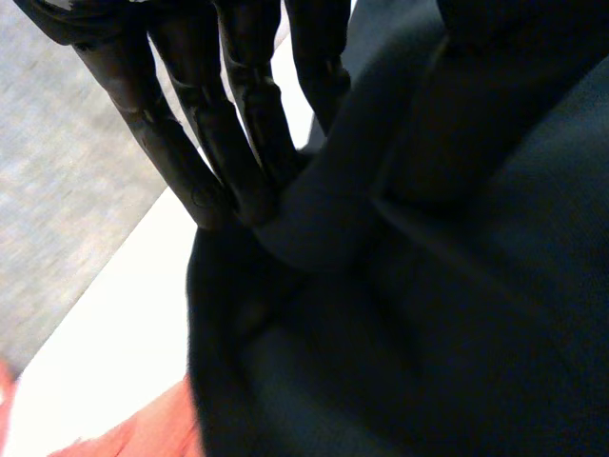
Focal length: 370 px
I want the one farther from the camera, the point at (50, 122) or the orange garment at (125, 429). the point at (50, 122)
